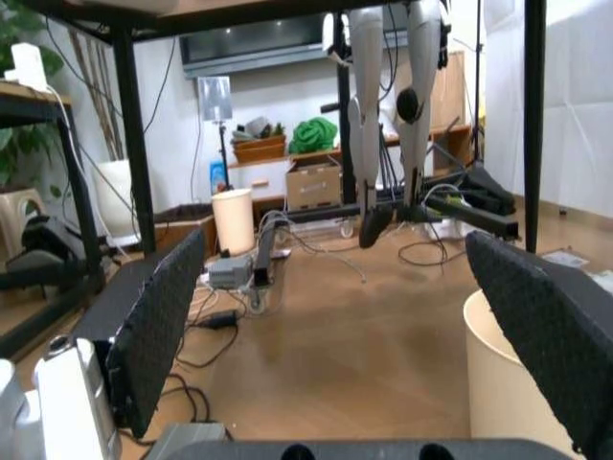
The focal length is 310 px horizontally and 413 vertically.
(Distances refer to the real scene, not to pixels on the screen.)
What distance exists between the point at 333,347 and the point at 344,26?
2.575 ft

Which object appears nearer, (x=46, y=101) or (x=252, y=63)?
(x=46, y=101)

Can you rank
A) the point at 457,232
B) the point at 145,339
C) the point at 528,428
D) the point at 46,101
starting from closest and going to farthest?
the point at 145,339 < the point at 528,428 < the point at 46,101 < the point at 457,232

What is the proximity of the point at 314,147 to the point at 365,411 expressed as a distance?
1691mm

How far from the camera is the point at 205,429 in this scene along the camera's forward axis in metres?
0.657

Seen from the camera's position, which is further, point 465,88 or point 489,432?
point 465,88

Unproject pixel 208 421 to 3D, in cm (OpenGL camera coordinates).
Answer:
(-22.8, -33.9, -74.2)

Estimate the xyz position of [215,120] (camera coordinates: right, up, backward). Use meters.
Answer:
(-0.564, 0.544, -2.004)

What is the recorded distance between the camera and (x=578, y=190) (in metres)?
1.478

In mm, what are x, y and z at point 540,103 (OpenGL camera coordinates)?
(680, 277, -882)

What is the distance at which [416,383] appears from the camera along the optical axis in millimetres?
769

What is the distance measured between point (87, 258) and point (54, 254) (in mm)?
198

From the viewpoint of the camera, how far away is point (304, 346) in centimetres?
96.8

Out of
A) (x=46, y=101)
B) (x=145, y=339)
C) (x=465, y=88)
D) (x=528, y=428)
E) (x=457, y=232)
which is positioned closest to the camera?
(x=145, y=339)

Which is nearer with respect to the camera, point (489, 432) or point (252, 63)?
point (489, 432)

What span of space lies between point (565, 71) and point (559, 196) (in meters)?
0.458

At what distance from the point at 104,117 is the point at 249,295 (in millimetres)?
1835

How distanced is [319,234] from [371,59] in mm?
1072

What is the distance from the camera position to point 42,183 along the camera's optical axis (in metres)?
2.379

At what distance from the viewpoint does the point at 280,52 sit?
2291 mm

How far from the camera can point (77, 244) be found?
5.566ft

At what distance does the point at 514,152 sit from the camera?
1866mm

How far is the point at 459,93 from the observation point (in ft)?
7.237
